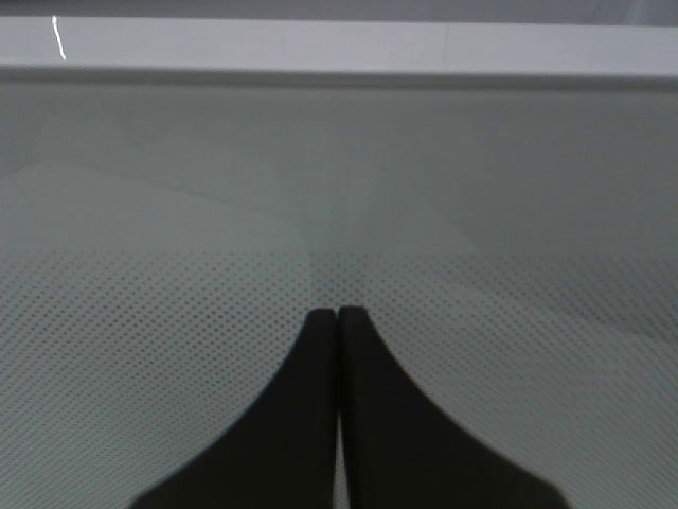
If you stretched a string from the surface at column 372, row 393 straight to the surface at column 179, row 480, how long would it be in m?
0.032 meters.

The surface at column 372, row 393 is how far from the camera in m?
0.082 meters.

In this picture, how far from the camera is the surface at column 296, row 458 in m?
0.065 meters.

